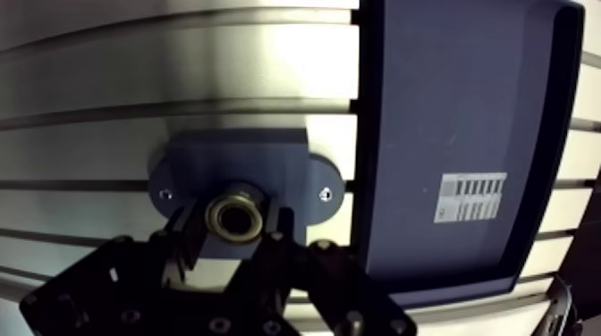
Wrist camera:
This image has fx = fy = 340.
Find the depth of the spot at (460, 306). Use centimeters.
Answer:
26.4 centimeters.
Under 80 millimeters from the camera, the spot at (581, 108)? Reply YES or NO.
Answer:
NO.
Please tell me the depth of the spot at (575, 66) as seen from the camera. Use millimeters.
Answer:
142 millimeters.
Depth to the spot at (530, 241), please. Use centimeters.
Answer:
19.8 centimeters.
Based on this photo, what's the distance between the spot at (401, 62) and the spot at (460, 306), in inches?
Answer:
8.7 inches.
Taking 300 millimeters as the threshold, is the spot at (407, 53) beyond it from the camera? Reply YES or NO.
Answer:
NO.
